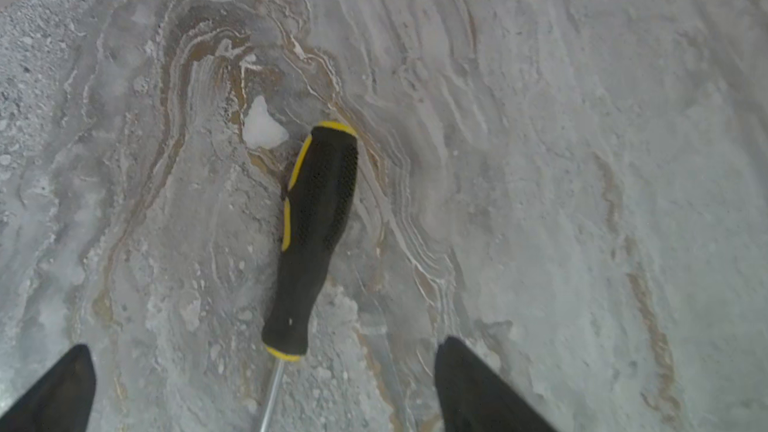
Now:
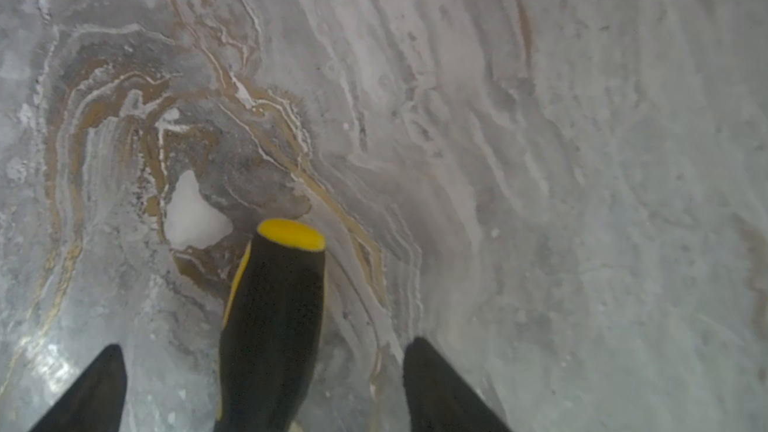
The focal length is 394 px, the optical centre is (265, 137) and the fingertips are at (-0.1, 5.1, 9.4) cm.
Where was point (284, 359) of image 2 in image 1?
[335, 203]
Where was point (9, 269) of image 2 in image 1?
[131, 153]
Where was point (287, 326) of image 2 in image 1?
[337, 178]
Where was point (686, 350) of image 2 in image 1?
[569, 236]
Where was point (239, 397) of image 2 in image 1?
[304, 226]
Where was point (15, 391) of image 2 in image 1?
[129, 241]
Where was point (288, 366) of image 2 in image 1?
[336, 204]
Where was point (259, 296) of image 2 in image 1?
[320, 161]
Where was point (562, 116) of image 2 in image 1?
[495, 83]
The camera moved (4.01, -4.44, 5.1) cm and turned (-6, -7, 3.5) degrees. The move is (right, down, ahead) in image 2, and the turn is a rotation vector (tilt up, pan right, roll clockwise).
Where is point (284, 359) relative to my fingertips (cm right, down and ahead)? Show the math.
In image 1: (335, 203)
Lens distortion: small
Without the rotation = (335, 203) rotated by (6, 7, -3.5) degrees = (388, 157)
Parallax in y = 157 - 359 = -202 px
Pixels from centre = 157 - 137 = 20 px
Depth = (focal length · move down - pixels from centre · move ahead) / parallax = (394 · (-4.44) - 20 · 5.1) / (-202) = (-1749.36 - 102) / (-202) = -1851.36 / (-202) = 9.2 cm
Right of the camera ≈ 0.4 cm
Down from the camera ≈ 4.8 cm
From the fingertips = (right, down, depth) - fingertips = (0.4, 4.8, 9.2) - (-0.1, 5.1, 9.4) = (0.5, -0.3, -0.2) cm
Would the fingertips close on that exact spot? yes
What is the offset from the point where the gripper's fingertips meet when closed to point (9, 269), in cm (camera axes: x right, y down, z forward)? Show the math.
In image 1: (131, 153)
Lens distortion: small
Without the rotation = (131, 153) rotated by (6, 7, -3.5) degrees = (183, 118)
Parallax in x = 183 - 9 = 174 px
Pixels from centre = 183 - 265 = -82 px
Depth = (focal length · move right - pixels from centre · move ahead) / parallax = (394 · 4.01 - (-82) · 5.1) / 174 = (1579.94 - (-418.2)) / 174 = 1998.14 / 174 = 11.5 cm
Right of the camera ≈ -7.5 cm
Down from the camera ≈ 3.6 cm
From the fingertips = (right, down, depth) - fingertips = (-7.5, 3.6, 11.5) - (-0.1, 5.1, 9.4) = (-7.4, -1.5, 2.1) cm
Would the fingertips close on that exact spot? no
